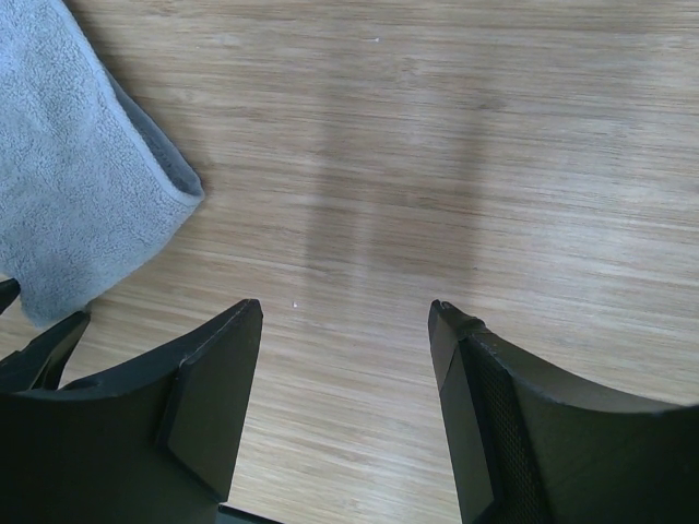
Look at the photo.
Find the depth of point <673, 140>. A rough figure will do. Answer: It's about 15 cm away.
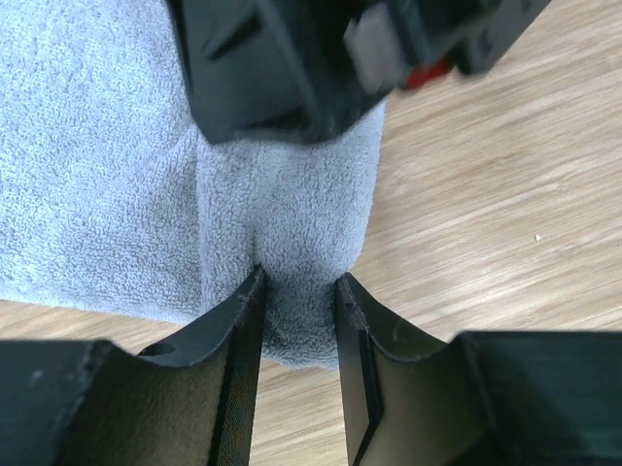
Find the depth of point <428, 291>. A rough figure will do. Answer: It's about 16 cm away.
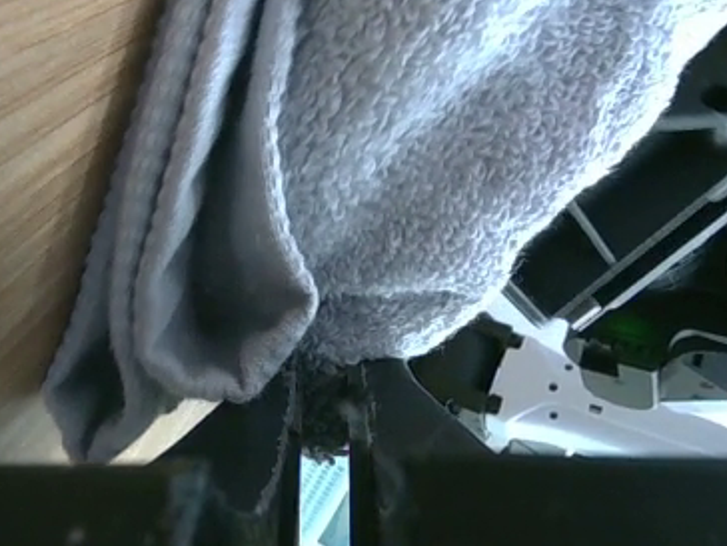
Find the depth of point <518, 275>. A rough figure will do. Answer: It's about 20 cm away.
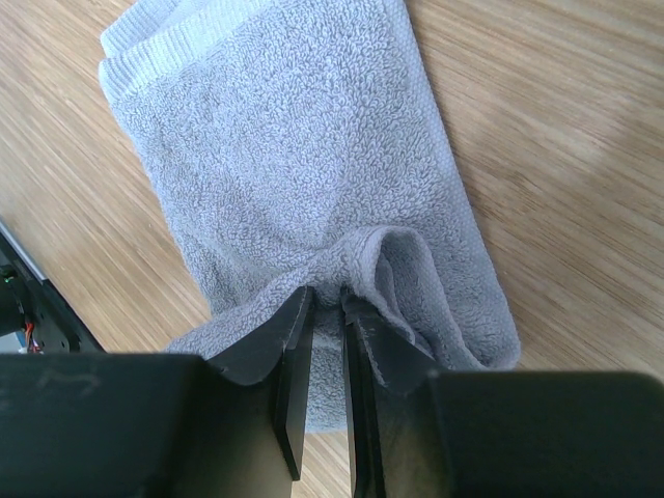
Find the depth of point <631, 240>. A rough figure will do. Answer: It's about 10 cm away.
